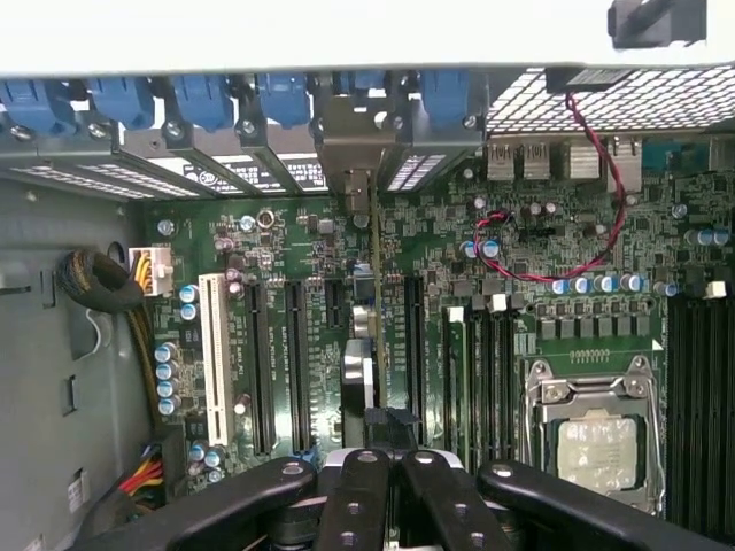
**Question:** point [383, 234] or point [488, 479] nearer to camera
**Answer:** Point [488, 479].

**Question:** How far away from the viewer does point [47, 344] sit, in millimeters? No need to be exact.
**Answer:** 166 mm.

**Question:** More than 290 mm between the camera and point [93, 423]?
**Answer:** No.

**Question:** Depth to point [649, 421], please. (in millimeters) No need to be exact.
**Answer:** 245 mm.

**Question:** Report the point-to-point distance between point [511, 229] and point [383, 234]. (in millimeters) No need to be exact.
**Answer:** 67 mm.

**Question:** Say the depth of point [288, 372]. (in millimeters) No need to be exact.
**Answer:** 238 mm.

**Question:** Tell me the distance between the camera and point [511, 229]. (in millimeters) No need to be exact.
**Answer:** 235 mm.

